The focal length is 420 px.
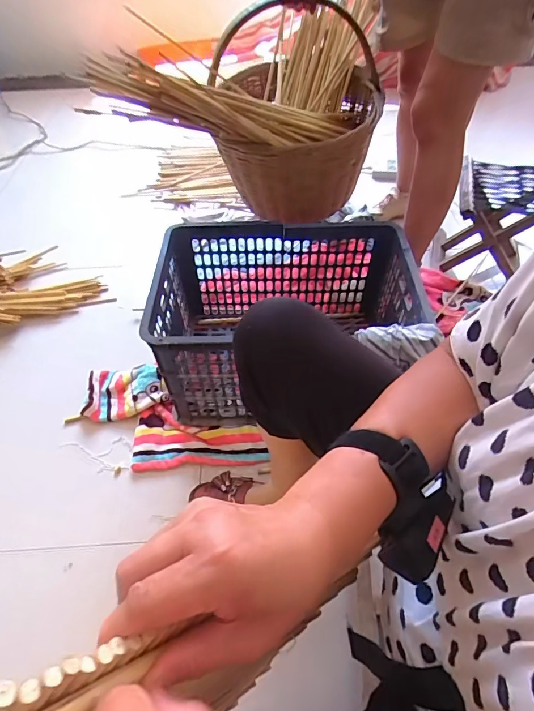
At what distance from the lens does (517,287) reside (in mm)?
283

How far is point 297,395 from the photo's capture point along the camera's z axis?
472 mm

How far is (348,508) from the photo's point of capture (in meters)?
0.260

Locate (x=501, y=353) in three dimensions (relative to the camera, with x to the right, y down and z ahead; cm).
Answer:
(16.1, -0.1, 28.7)

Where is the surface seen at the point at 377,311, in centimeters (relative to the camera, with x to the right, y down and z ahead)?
(26.4, -10.5, 100.2)

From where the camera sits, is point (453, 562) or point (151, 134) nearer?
point (453, 562)

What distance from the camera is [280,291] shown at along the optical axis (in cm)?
101.3

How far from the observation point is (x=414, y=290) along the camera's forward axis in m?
0.759

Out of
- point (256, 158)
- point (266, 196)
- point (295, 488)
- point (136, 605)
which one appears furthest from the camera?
point (266, 196)

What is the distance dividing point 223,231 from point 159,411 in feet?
1.314

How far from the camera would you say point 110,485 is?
0.822 meters

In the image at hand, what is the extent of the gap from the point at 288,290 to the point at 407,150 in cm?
61.6

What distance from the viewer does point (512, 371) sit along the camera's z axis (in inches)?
11.10

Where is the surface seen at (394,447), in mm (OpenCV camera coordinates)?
(89, 64, 291)

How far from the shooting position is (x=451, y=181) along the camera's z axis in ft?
3.320

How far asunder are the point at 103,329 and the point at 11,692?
1.006 m

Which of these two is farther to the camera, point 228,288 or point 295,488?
point 228,288

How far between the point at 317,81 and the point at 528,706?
5.594 feet

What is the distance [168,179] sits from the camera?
4.606ft

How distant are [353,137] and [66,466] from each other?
2.939ft

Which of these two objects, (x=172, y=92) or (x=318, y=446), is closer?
(x=318, y=446)

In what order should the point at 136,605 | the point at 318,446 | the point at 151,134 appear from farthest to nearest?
the point at 151,134, the point at 318,446, the point at 136,605

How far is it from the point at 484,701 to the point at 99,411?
2.689ft
